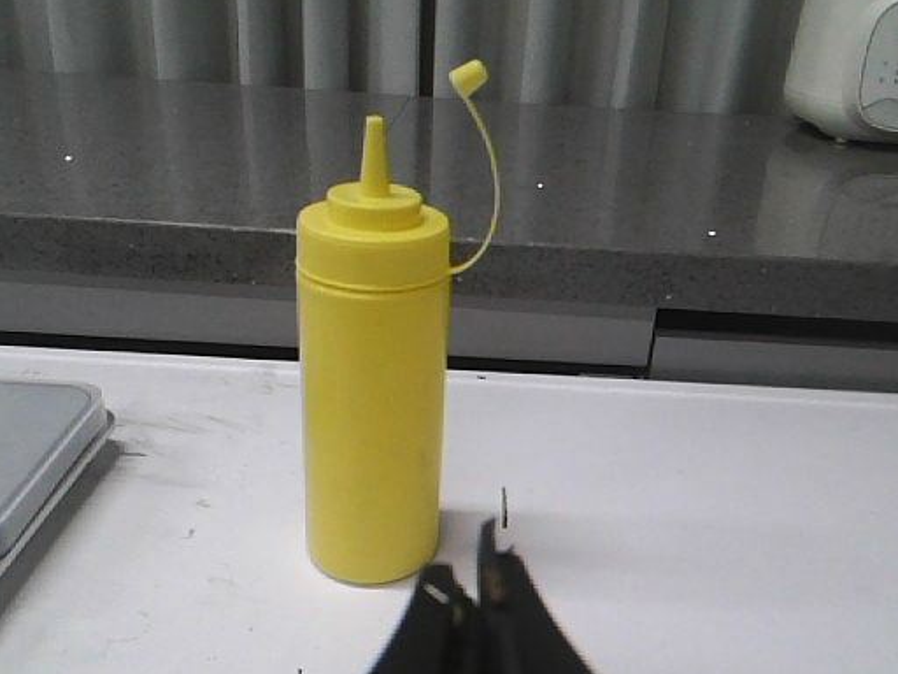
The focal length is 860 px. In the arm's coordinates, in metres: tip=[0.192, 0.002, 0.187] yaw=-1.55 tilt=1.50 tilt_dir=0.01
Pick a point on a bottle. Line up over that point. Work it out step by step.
Bottle: at (376, 271)
Going straight down, the gripper lands: below the image
Error right in the image ≈ -0.033 m
Error up in the image ≈ 0.221 m
Image right, in the arm's axes = (cos(yaw), sin(yaw)) = (cos(-1.55), sin(-1.55)) = (0.021, -1.000)
Image up, in the arm's axes = (-sin(yaw), cos(yaw)) = (1.000, 0.021)
Move = error right × image right + error up × image up = -0.033 × (0.021, -1.000) + 0.221 × (1.000, 0.021) = (0.220, 0.038) m
Goal = tip + move = (0.192, 0.002) + (0.220, 0.038) = (0.412, 0.040) m
Length of the move = √(0.220² + 0.038²) = 0.223 m
Lined up to begin with (within 0.02 m)? 0.223 ≥ 0.02, so no
